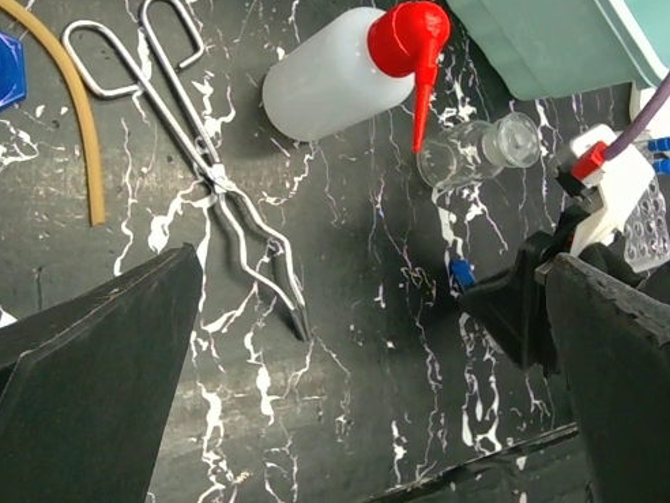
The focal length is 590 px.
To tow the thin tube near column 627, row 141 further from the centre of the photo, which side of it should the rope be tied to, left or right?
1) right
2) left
1)
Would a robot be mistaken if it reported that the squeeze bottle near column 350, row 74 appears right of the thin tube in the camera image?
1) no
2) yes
2)
